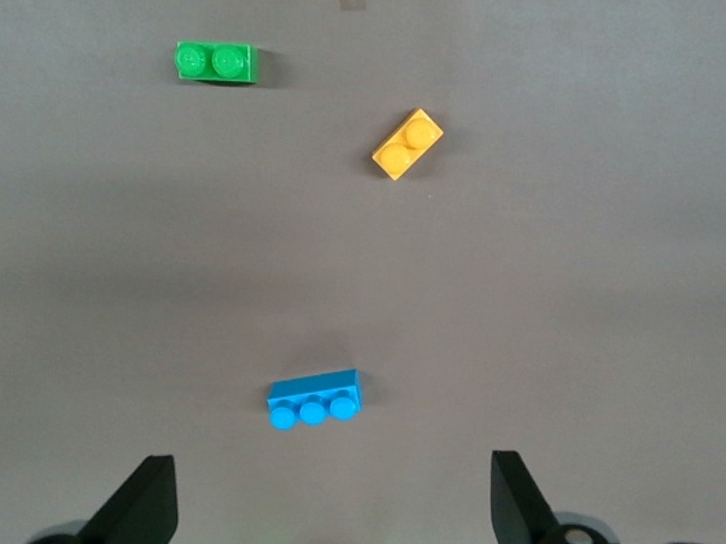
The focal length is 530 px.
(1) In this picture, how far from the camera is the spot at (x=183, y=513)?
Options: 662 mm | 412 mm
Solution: 662 mm
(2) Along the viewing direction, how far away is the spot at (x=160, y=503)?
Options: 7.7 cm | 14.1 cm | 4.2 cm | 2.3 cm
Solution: 14.1 cm
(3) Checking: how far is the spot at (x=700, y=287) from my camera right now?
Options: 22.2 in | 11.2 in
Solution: 22.2 in
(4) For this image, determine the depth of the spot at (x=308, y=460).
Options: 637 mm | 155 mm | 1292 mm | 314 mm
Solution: 637 mm
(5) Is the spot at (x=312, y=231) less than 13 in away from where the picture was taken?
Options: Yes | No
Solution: No
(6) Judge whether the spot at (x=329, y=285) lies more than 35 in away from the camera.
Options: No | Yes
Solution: No
